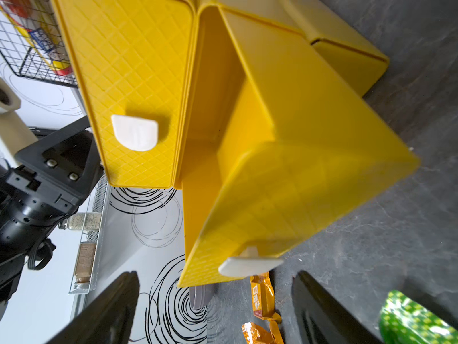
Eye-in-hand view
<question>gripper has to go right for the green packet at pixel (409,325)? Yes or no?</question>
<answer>Yes.</answer>
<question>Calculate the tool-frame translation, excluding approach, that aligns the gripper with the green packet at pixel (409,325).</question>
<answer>Right 12.1 centimetres and down 4.5 centimetres.</answer>
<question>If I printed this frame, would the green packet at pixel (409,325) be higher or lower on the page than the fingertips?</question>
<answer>Lower.</answer>
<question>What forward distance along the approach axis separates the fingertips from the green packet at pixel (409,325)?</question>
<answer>About 0.5 centimetres.</answer>
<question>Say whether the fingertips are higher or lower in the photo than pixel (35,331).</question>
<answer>Higher.</answer>
